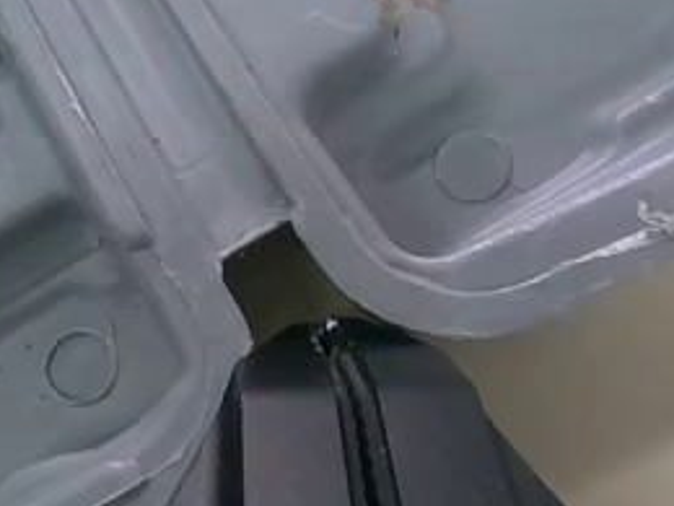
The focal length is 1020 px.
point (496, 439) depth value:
7.5 cm
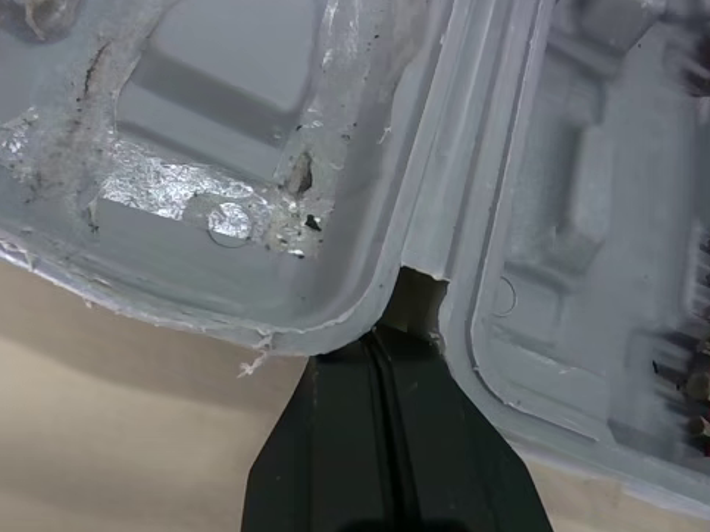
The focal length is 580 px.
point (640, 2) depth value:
13.1 cm
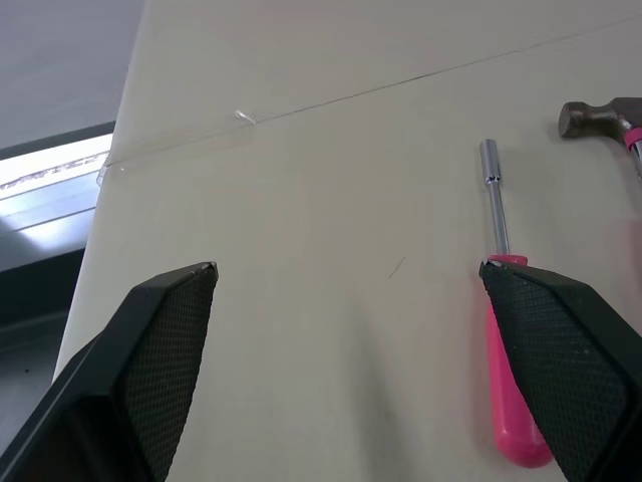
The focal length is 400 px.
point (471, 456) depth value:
15.2 cm
